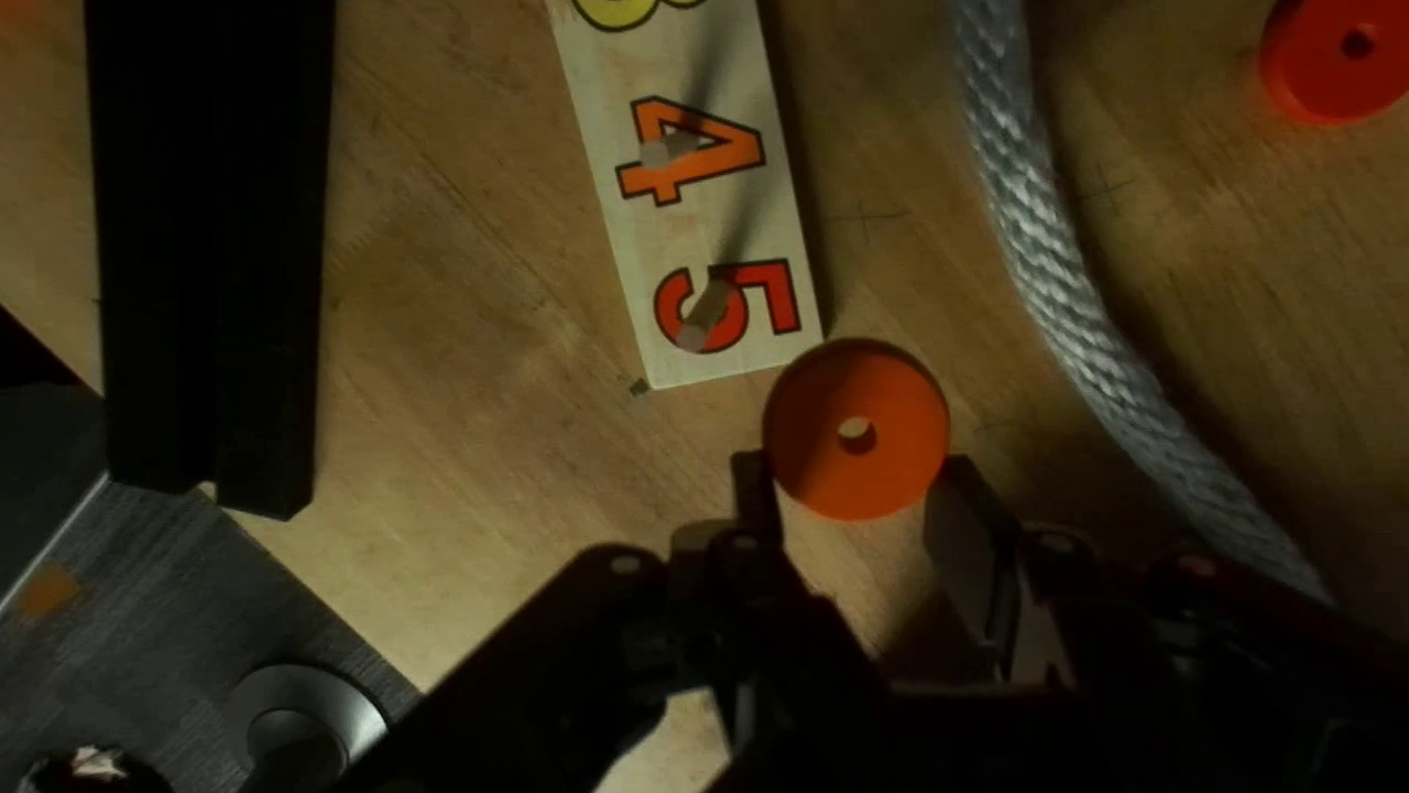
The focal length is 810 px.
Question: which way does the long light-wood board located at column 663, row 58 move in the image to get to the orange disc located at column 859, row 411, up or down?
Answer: down

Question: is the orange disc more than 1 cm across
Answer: yes

